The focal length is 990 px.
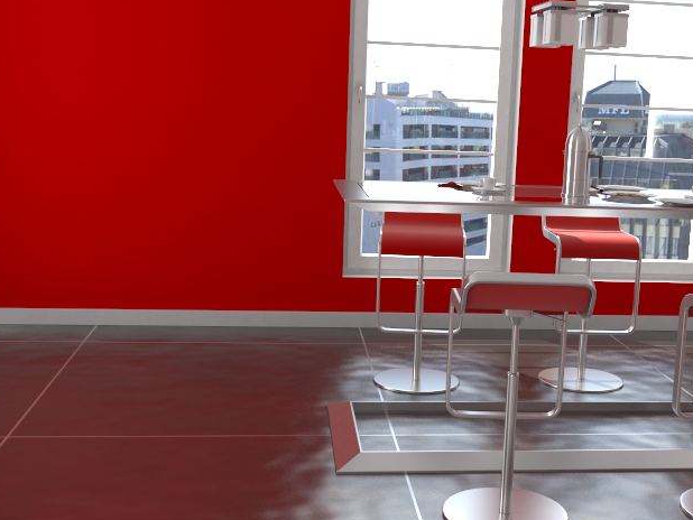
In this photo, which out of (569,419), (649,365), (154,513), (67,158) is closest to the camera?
(154,513)

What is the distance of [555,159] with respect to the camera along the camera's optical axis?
19.1ft

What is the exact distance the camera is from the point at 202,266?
579 cm

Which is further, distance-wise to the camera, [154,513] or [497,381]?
[497,381]

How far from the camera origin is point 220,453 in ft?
12.5

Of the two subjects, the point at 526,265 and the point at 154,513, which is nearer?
the point at 154,513

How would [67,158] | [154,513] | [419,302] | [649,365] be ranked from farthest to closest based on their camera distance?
1. [67,158]
2. [649,365]
3. [419,302]
4. [154,513]

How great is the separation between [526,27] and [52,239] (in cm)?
295

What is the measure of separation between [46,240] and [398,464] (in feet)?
9.58

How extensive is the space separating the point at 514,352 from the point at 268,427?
1.32 metres

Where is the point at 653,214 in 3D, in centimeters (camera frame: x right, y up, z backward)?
(112, 17, -357)

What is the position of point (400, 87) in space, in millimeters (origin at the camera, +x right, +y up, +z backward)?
(320, 1007, -5815)

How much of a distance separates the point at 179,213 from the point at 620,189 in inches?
105

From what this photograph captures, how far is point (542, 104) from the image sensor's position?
5.76m

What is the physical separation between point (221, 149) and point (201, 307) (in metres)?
0.92

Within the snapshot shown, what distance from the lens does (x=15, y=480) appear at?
3513 millimetres

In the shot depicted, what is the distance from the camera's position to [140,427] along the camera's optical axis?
13.4ft

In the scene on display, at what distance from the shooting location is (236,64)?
562 centimetres

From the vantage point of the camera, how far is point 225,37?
559 cm

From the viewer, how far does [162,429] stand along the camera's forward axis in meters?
4.05

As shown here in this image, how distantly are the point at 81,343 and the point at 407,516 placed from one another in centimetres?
269

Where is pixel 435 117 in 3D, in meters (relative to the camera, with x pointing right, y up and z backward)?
(0.53, 0.84, -5.86)

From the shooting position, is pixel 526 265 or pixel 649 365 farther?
pixel 526 265
